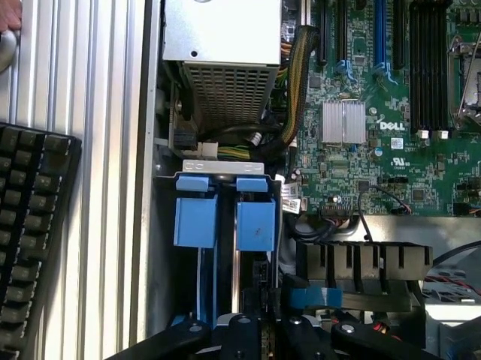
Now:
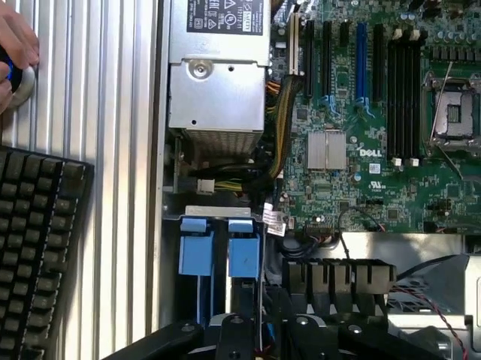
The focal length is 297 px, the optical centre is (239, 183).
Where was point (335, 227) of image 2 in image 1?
[354, 209]
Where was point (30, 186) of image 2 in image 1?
[6, 160]
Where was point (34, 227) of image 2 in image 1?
[10, 207]
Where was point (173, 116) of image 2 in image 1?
[169, 46]
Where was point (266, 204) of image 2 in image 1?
[277, 176]
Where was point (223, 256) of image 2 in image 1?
[229, 231]
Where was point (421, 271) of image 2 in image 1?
[453, 258]
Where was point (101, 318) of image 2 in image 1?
[88, 315]
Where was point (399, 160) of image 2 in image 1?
[426, 132]
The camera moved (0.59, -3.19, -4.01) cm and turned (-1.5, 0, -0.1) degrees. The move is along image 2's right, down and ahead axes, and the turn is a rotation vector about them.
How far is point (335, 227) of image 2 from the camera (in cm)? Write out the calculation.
In image 1: (354, 209)
Lens distortion: small
Without the rotation = (354, 209) rotated by (1.5, 0, 0.1) degrees = (354, 201)
Disparity in y = 201 - 227 = -26 px
Pixels from centre = 201 - 183 = 18 px
Depth = (focal length × move down - pixels from centre × move ahead) / disparity = (297 × (-3.19) - 18 × (-4.01)) / (-26) = (-947.43 - (-72.18)) / (-26) = -875.25 / (-26) = 33.7 cm
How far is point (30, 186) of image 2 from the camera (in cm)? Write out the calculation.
In image 1: (6, 160)
Lens distortion: small
Without the rotation = (6, 160) rotated by (1.5, 0, 0.1) degrees = (5, 152)
Disparity in y = 152 - 186 = -34 px
Pixels from centre = 152 - 183 = -31 px
Depth = (focal length × move down - pixels from centre × move ahead) / disparity = (297 × (-3.19) - (-31) × (-4.01)) / (-34) = (-947.43 - 124.31) / (-34) = -1071.74 / (-34) = 31.5 cm
